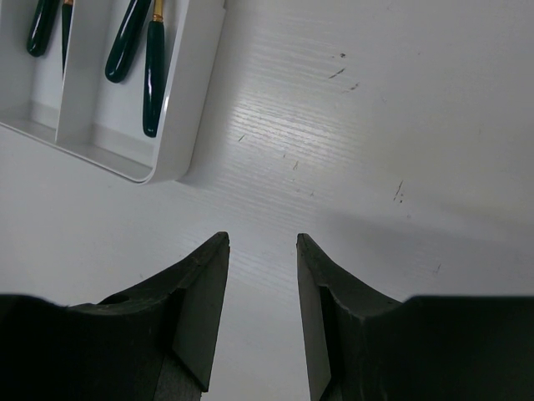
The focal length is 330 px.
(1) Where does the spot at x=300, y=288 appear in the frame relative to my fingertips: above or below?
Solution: below
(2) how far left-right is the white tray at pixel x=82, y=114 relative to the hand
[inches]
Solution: left 6.3 inches
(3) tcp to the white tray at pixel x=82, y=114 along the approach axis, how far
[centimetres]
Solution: 15.1 centimetres
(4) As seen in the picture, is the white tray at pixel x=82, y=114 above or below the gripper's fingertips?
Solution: above
